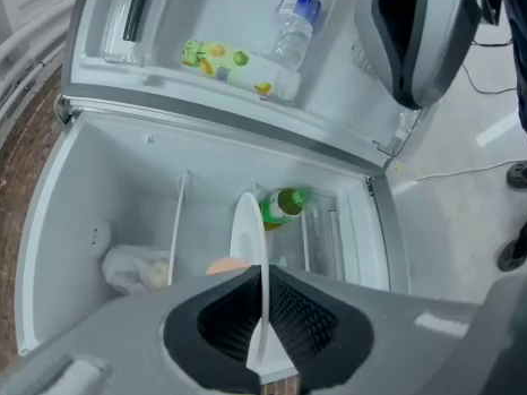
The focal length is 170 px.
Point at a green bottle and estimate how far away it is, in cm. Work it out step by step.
Location: (283, 206)
Edges: (277, 190), (292, 220)
Apparent size = sqrt((292 - 277)^2 + (220 - 190)^2) = 34 px
Real size ≈ 10.3 cm
Distance = focal length * real size / apparent size = 170 * 10.3 / 34 = 51.5 cm
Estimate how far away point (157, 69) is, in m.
0.198
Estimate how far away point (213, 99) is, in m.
0.259
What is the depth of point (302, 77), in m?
0.259
